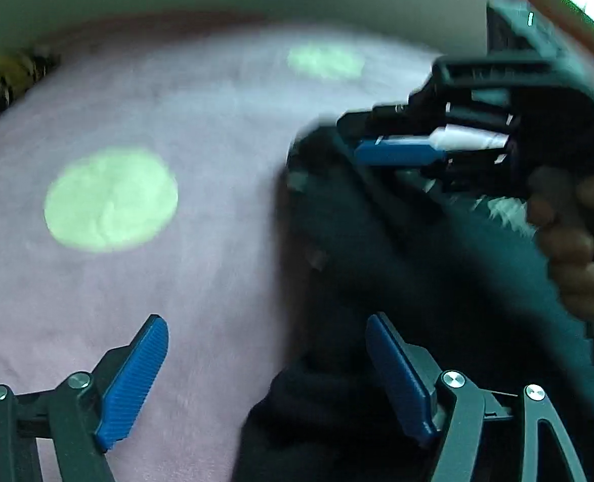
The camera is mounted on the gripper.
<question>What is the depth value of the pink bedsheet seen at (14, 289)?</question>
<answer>Around 0.127m.</answer>
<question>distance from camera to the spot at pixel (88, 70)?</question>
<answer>I'd estimate 0.308m.</answer>
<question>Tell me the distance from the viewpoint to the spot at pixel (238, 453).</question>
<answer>It's roughly 0.111m from the lens.</answer>
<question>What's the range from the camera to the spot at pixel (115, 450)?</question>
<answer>The spot at pixel (115, 450) sits about 0.095m away.</answer>
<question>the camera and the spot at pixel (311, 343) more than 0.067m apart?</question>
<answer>Yes.</answer>
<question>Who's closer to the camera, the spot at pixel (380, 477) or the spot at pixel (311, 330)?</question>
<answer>the spot at pixel (380, 477)</answer>
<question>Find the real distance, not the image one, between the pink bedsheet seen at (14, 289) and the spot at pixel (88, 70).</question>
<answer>They're about 0.339m apart.</answer>
